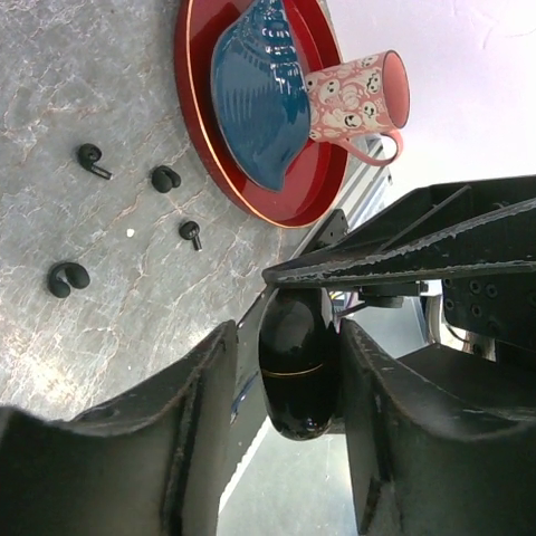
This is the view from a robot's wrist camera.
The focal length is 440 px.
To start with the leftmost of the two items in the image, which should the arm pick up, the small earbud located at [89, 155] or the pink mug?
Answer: The small earbud.
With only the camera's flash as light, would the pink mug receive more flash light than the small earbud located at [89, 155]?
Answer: No.
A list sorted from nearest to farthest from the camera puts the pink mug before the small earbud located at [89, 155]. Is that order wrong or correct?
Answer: Wrong.
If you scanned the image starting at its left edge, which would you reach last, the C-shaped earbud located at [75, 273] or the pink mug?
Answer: The pink mug.
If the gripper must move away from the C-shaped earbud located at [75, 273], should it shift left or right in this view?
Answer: Right.
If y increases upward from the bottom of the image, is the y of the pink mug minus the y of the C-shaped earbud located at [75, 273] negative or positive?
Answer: Positive.
